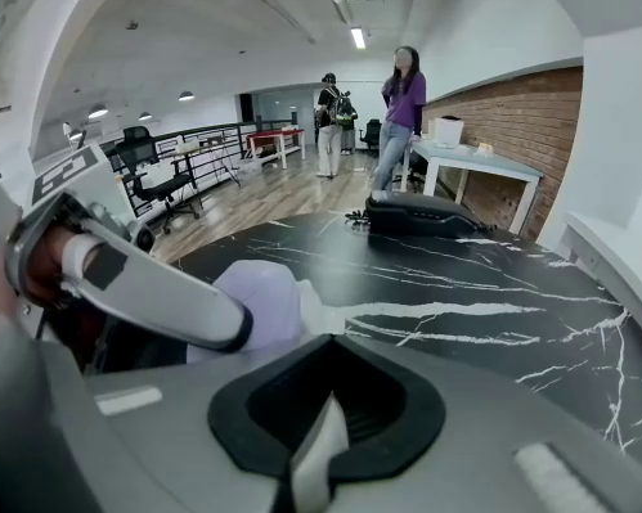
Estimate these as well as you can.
Q1. What depth does the camera see the spot at pixel (x=332, y=181) at?
[A] 2684 mm [B] 3813 mm
A1. A

Q2. How much distance separates the camera from the soap @ (x=256, y=302)?
[A] 90 mm [B] 168 mm
A2. A

Q3. What's the depth to the spot at pixel (x=471, y=172)?
[A] 1548 mm [B] 2670 mm
A3. A

Q4. the spot at pixel (x=192, y=314) further from lens than the spot at pixel (x=292, y=113)
[A] No [B] Yes
A4. A

